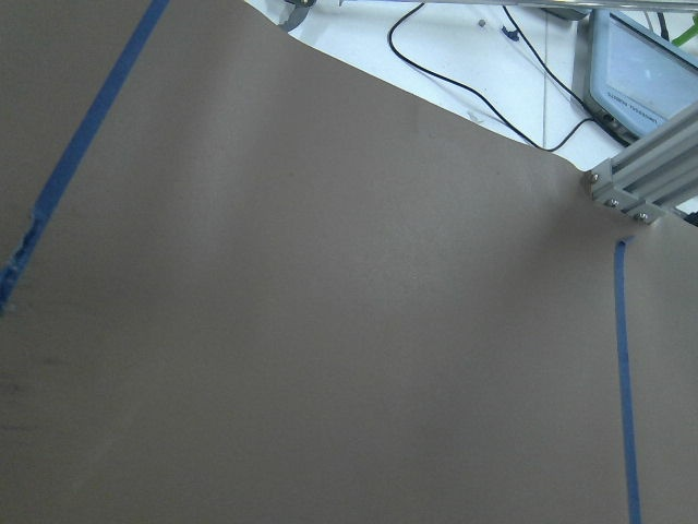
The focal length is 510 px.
Question: Along the viewing direction, how far away is point (230, 263) (centimetres)? Round it. Reply in plain English.
Answer: 30 cm from the camera.

Question: Estimate the camera's range to point (526, 209). Report lengths in centimetres. Round it. Reply in plain English.
Answer: That's 41 cm.

Question: Estimate depth: point (459, 187). Report lengths in centimetres. Round it. Reply in plain English.
Answer: 39 cm, roughly.

Question: In this image, is point (672, 195) over 70 cm away from the camera?
Answer: No.

Question: What is the distance between the camera and point (309, 454) (centimetres)? Round it. Reply in plain English.
Answer: Point (309, 454) sits about 27 cm away.

Question: Please tell me the depth of point (402, 69) as seen from the camera. Report lengths in centimetres. Round it. Reply in plain English.
Answer: That's 57 cm.

